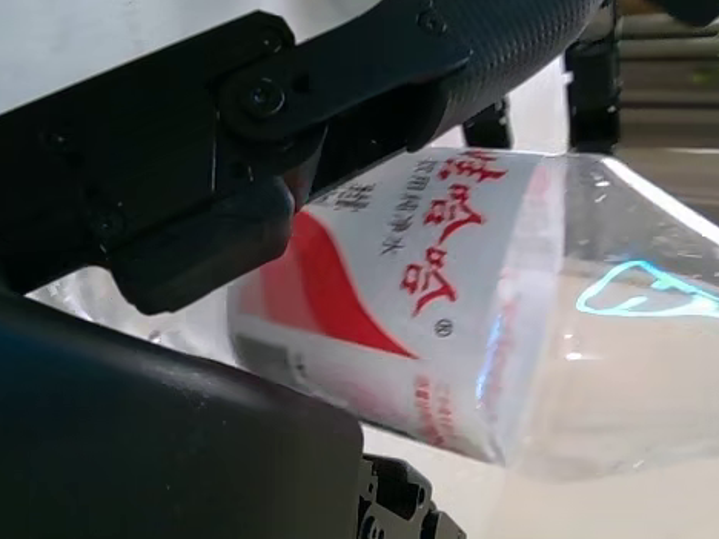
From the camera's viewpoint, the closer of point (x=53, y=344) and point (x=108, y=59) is point (x=53, y=344).
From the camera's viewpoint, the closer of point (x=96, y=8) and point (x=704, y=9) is point (x=96, y=8).
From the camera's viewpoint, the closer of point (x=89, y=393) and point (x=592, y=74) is point (x=89, y=393).
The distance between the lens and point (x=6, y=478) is 5 centimetres.
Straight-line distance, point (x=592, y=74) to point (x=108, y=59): 24 centimetres.
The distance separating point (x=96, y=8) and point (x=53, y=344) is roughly 13 centimetres.
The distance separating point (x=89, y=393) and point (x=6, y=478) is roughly 1 centimetre.
